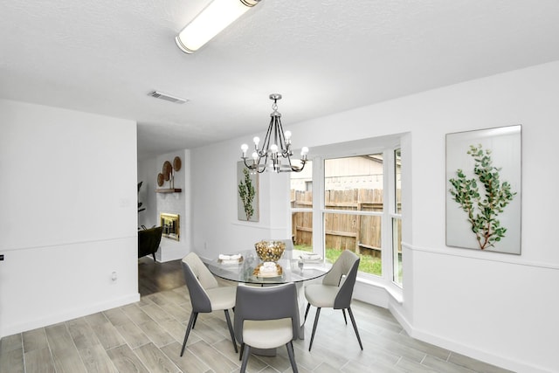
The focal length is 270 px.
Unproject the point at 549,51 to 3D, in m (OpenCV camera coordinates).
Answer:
(1.91, -0.95, 1.90)

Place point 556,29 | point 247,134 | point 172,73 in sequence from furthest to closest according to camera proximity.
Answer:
point 247,134 > point 172,73 > point 556,29

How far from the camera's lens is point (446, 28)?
1.61 metres

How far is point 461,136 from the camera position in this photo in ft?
7.93

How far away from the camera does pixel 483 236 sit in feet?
7.59

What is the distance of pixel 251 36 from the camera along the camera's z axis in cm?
166

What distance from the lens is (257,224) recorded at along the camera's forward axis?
448 centimetres

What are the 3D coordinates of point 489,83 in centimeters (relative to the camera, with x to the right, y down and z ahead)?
(179, -88, 230)

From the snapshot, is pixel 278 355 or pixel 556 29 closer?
pixel 556 29

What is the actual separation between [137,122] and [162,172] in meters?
3.31

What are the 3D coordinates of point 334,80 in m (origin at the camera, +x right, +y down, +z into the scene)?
(0.49, -0.92, 2.36)

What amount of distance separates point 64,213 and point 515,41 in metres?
4.46

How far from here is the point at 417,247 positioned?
2693 mm

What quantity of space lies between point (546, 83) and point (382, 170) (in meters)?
1.79

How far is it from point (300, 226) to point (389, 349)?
220 centimetres

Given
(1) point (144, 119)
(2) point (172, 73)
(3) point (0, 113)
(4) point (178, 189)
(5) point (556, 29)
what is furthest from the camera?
(4) point (178, 189)

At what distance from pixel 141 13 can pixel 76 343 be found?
2.97 m

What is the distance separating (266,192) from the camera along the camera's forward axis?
4359 mm

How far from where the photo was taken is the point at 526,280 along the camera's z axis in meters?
2.15

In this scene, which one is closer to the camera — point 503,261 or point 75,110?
point 503,261

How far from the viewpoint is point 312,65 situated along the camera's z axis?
206 cm

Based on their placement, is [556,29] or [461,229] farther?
[461,229]

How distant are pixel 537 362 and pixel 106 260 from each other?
4.42 meters
